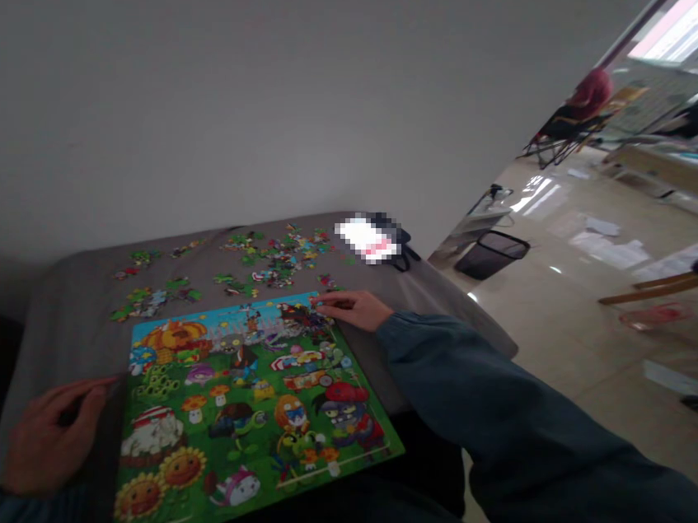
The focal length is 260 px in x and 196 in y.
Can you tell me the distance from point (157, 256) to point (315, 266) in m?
0.310

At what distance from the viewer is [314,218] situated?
630mm

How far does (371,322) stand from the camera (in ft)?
1.280

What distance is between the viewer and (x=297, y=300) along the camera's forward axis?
45.2 centimetres

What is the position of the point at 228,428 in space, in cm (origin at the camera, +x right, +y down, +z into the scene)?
(-14.0, 26.1, 28.3)

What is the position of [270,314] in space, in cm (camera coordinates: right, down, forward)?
(-13.0, 11.7, 41.7)

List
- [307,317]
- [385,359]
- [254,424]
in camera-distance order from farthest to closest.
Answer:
1. [307,317]
2. [385,359]
3. [254,424]

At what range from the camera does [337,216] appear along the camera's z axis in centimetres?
63.9

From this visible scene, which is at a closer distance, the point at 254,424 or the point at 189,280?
the point at 254,424

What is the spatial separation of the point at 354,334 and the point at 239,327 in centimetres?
18.3

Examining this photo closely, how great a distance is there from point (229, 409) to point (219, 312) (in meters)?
0.181

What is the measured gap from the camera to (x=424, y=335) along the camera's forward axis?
351 millimetres

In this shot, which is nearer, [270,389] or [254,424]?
[254,424]

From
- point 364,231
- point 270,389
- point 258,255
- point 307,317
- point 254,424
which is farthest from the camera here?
point 364,231

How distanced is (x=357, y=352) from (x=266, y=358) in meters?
0.135

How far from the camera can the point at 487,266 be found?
1586mm

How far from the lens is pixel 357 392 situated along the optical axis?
34.8cm

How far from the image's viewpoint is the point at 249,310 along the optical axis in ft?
1.366

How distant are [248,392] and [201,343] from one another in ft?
0.379

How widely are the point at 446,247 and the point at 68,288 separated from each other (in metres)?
2.271

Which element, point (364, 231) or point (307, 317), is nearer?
point (307, 317)

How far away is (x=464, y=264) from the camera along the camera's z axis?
1.740 meters

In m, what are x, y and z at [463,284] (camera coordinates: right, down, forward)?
(0.644, 0.180, 1.649)
